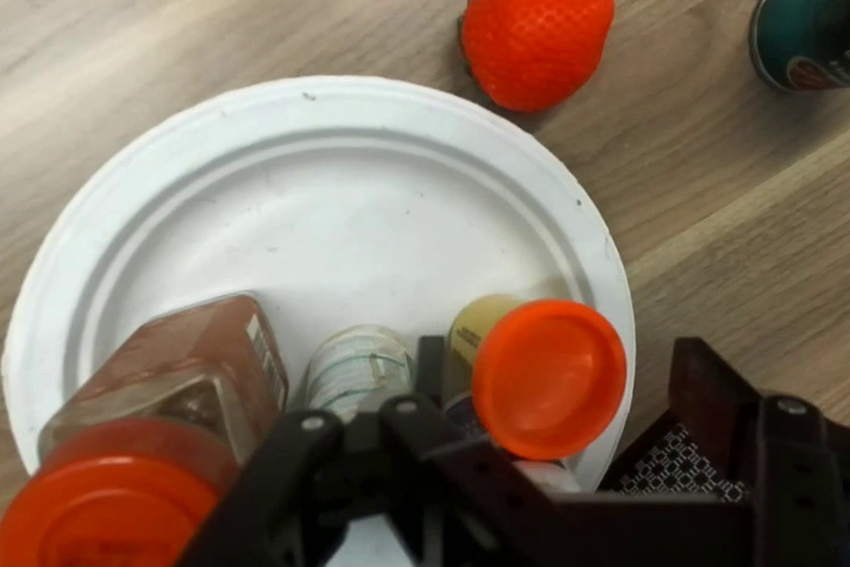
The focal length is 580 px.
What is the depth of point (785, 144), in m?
0.237
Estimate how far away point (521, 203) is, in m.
0.206
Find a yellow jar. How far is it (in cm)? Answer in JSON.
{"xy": [551, 378], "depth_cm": 17.0}
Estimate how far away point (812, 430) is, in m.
0.112
